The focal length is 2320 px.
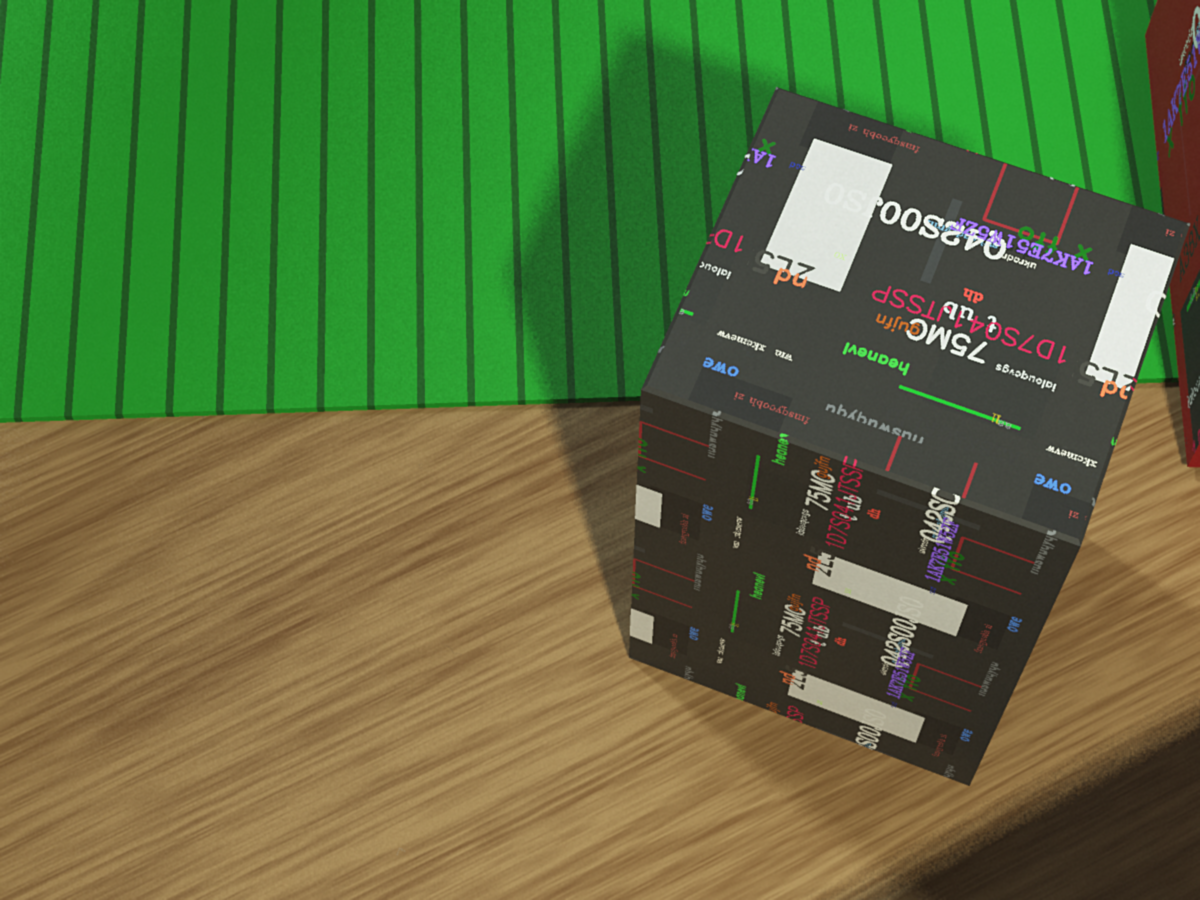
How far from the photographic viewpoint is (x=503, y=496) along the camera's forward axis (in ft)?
1.747

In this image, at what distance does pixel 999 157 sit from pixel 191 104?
20.0 centimetres

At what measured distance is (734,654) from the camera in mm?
489

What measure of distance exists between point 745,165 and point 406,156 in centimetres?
16.8

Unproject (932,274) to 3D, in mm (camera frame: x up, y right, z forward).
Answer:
(31, 59, 411)

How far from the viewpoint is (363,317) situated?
1.807ft

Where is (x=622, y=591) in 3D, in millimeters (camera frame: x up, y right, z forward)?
(-32, 5, 522)

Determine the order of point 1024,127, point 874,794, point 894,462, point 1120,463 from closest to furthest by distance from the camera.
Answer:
1. point 894,462
2. point 874,794
3. point 1120,463
4. point 1024,127

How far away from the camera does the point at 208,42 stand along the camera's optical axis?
586 millimetres

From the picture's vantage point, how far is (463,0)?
593 millimetres

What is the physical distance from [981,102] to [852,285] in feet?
0.610

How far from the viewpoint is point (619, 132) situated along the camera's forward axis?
57.5cm

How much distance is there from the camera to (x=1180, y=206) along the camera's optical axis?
0.546 meters

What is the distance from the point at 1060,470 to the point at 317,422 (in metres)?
0.206

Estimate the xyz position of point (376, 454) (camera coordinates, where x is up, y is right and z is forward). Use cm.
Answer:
(-0.1, -5.2, 53.7)

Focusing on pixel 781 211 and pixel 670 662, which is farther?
pixel 670 662

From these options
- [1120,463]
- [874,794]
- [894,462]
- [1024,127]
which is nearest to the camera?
[894,462]

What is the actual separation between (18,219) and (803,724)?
22.5cm

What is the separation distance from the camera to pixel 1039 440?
1.301ft

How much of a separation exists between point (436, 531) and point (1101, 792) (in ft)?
0.518

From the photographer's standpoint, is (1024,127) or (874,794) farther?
(1024,127)

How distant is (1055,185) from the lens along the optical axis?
420 mm
